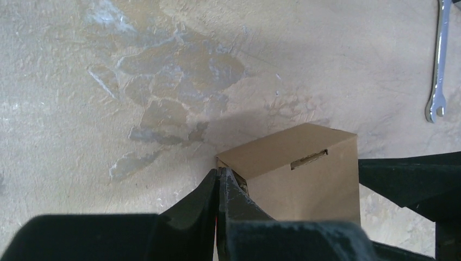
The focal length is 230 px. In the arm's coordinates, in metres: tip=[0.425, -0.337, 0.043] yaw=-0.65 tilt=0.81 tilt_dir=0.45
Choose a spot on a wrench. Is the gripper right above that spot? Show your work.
Wrench: pixel (436, 105)
Going straight down, the gripper lands at: (207, 161)
Gap right in the picture ≈ 0.291 m
Gap up in the picture ≈ 0.039 m
Picture right, in the arm's axes = (cos(yaw), sin(yaw)) = (cos(-0.65), sin(-0.65)) = (0.796, -0.605)
Picture up, in the arm's axes = (-sin(yaw), cos(yaw)) = (0.605, 0.796)
Move = gap right · picture right + gap up · picture up = 0.291 · (0.796, -0.605) + 0.039 · (0.605, 0.796) = (0.255, -0.145) m
New position = tip + move = (0.425, -0.337) + (0.255, -0.145) = (0.680, -0.482) m
Distance to move = √(0.255² + (-0.145)²) = 0.293 m
Lined up (within 0.02 m)? 0.293 ≥ 0.02, so no
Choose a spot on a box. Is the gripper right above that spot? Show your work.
Box: pixel (295, 167)
Going straight down, the gripper lands at: (207, 161)
Gap right in the picture ≈ 0.039 m
Gap up in the picture ≈ 0.003 m
Picture right, in the arm's axes = (cos(yaw), sin(yaw)) = (cos(-0.65), sin(-0.65)) = (0.796, -0.605)
Picture up, in the arm's axes = (-sin(yaw), cos(yaw)) = (0.605, 0.796)
Move = gap right · picture right + gap up · picture up = 0.039 · (0.796, -0.605) + 0.003 · (0.605, 0.796) = (0.033, -0.021) m
New position = tip + move = (0.425, -0.337) + (0.033, -0.021) = (0.458, -0.358) m
Distance to move = √(0.033² + (-0.021)²) = 0.039 m
Lined up (within 0.02 m)? 0.039 ≥ 0.02, so no
